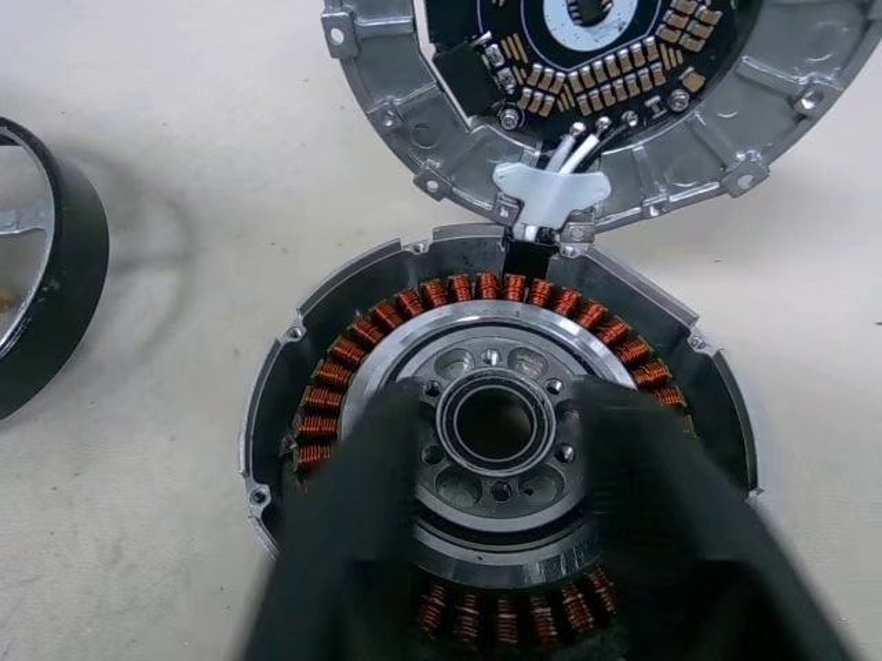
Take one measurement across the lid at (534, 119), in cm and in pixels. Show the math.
Actual size ≈ 8.5 cm
Edges: (370, 119), (817, 119)
Size in pixels = 817 - 370 = 447 px
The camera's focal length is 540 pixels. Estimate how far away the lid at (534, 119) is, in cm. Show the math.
Distance = focal length × actual size / size in pixels = 540 × 8.5 / 447 = 10.3 cm
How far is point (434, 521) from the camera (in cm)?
9.1
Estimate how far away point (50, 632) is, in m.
0.11
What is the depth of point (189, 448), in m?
0.13
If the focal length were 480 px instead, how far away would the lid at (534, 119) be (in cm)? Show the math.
Distance = focal length × actual size / size in pixels = 480 × 8.5 / 447 = 9.1 cm
